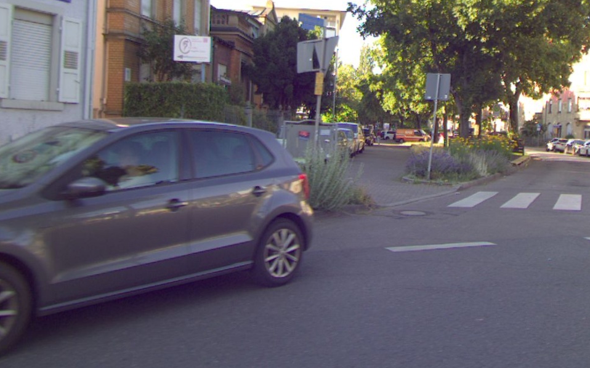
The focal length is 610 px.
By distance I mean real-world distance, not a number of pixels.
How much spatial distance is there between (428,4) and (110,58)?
12.1m

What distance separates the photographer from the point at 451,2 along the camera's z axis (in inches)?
910

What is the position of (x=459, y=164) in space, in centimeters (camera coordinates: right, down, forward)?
(502, -58, 1814)

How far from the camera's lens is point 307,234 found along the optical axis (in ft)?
19.0

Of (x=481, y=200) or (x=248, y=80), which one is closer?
(x=481, y=200)

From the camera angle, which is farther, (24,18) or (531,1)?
(531,1)

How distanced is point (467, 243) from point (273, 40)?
84.9 ft

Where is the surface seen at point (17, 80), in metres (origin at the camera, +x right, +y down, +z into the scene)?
(-5.89, -2.16, 13.48)

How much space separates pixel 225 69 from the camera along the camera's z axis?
1225 inches

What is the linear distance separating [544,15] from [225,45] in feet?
50.1

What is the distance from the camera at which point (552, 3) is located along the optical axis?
2287 centimetres

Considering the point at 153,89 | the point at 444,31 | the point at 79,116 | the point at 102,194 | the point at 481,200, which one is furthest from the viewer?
the point at 444,31

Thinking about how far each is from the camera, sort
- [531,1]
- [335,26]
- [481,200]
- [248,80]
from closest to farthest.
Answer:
[481,200]
[531,1]
[248,80]
[335,26]

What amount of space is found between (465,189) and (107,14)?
12.7m

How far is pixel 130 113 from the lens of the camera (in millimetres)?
19591

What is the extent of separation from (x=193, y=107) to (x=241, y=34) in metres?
14.5

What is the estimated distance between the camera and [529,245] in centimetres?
779

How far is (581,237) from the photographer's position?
848 centimetres

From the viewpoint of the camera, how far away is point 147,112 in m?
19.2

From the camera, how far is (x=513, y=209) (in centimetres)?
1157

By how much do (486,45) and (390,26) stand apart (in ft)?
13.5

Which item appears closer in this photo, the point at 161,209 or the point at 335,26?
the point at 161,209

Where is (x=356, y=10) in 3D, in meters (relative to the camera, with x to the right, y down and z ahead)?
(2.65, -7.15, 25.36)
